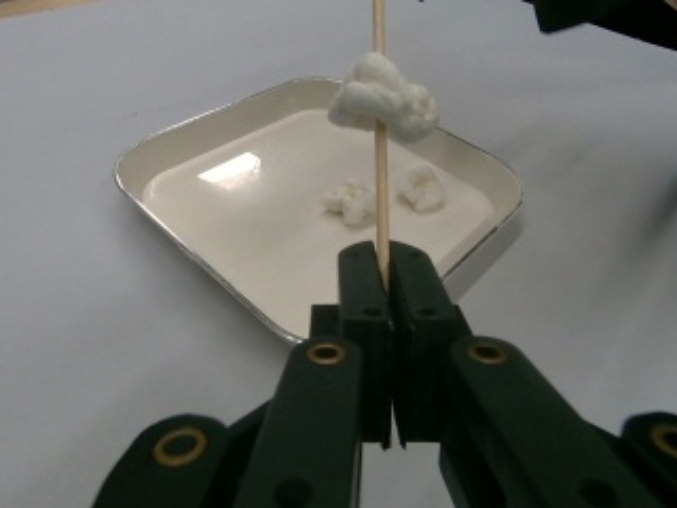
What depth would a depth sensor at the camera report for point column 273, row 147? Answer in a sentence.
From the lens, point column 273, row 147 is about 25.2 cm away.
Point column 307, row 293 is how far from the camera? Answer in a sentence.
From the lens, point column 307, row 293 is about 18.3 cm away.
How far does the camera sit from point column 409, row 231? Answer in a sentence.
In camera coordinates, point column 409, row 231 has a depth of 21.5 cm.
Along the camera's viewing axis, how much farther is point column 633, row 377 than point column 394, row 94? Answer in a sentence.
The front-to-back separation from point column 394, row 94 back to point column 633, row 377 is 5.8 cm.
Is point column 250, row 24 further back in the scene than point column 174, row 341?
yes
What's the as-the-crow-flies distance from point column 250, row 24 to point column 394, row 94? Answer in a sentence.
Between point column 250, row 24 and point column 394, row 94, the distance is 31.5 cm.
